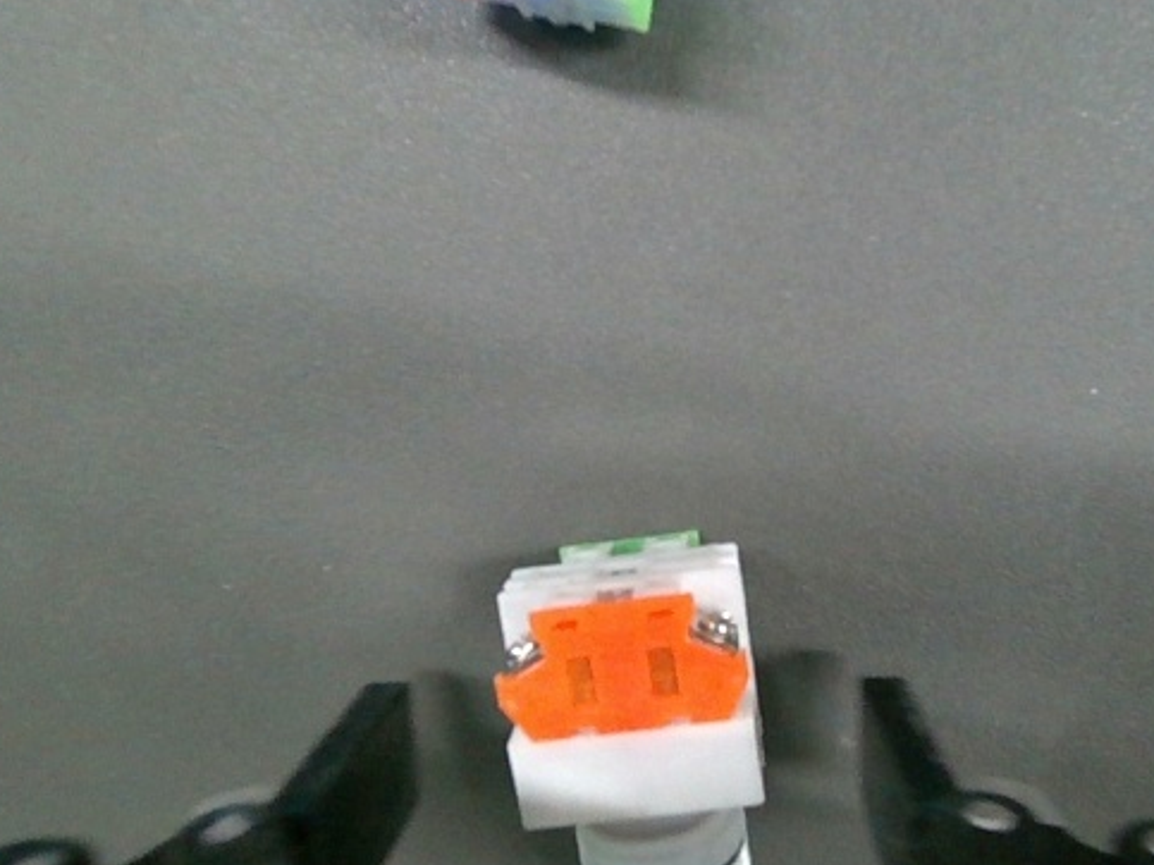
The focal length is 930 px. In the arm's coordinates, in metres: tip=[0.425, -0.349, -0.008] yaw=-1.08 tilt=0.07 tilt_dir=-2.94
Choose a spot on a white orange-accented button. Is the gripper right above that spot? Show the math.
White orange-accented button: pixel (629, 691)
Going straight down, the gripper lands at: (639, 754)
Offset right in the picture ≈ 0.001 m
Offset up in the picture ≈ 0.025 m
Picture right, in the arm's axes = (cos(yaw), sin(yaw)) = (cos(-1.08), sin(-1.08)) = (0.471, -0.882)
Picture up, in the arm's axes = (-sin(yaw), cos(yaw)) = (0.882, 0.471)
Move = offset right × picture right + offset up × picture up = 0.001 × (0.471, -0.882) + 0.025 × (0.882, 0.471) = (0.023, 0.011) m
Goal = tip + move = (0.425, -0.349) + (0.023, 0.011) = (0.448, -0.338) m
Length of the move = √(0.023² + 0.011²) = 0.025 m
Lined up (within 0.02 m)? 0.025 ≥ 0.02, so no
